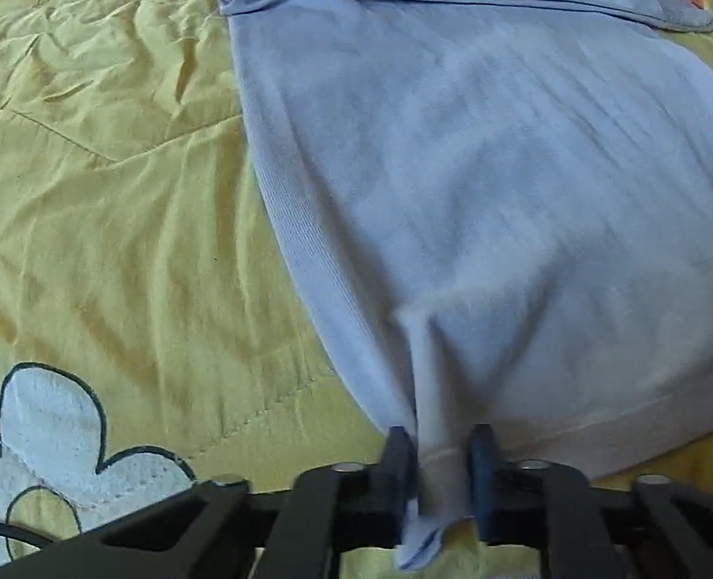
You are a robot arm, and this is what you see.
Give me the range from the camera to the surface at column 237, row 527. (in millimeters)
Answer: 84 mm.
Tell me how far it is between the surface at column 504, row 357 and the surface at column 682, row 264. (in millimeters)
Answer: 99 mm.
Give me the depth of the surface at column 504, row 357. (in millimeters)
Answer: 176 mm.
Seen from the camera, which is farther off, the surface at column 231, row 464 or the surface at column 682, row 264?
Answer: The surface at column 682, row 264.
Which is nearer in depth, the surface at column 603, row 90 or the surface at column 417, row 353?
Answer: The surface at column 417, row 353.
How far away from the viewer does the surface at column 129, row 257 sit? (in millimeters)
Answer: 195 mm.
